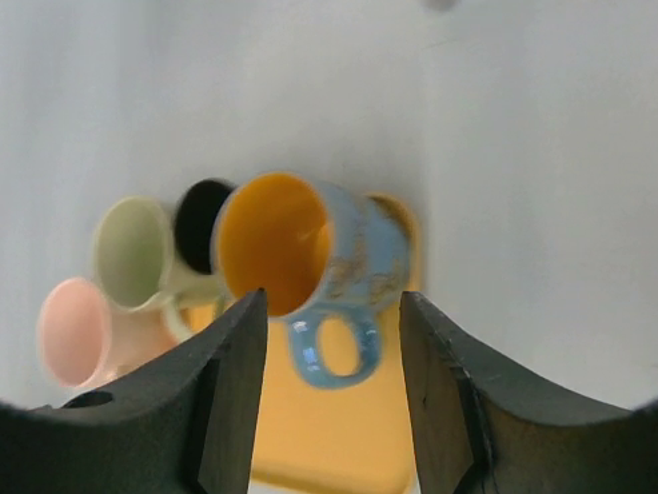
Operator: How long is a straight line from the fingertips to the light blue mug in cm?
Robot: 22.0 centimetres
